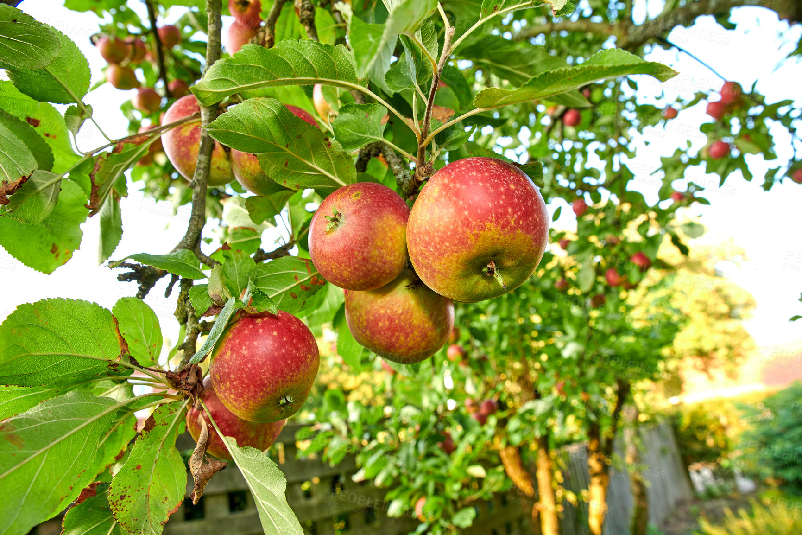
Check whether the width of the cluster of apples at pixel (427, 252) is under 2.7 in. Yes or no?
No
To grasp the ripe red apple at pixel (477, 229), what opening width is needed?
Roughly 2.8 in
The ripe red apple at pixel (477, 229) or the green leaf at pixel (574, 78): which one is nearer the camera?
The green leaf
